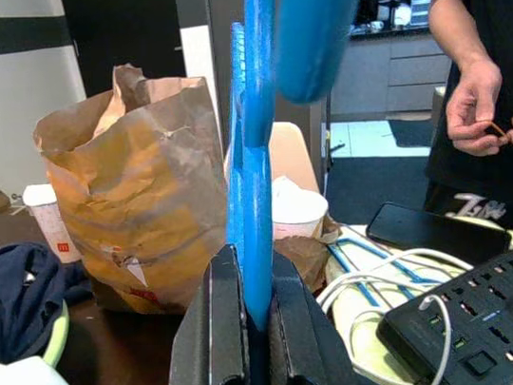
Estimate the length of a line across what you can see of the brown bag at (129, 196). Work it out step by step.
Physical size ≈ 18.2 cm
Opposite edges: (64, 220), (221, 163)
Apparent size = √((221 - 64)² + (220 - 163)²) = 167 px
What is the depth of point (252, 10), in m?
0.079
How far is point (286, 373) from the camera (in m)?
0.064
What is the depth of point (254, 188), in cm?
8.1
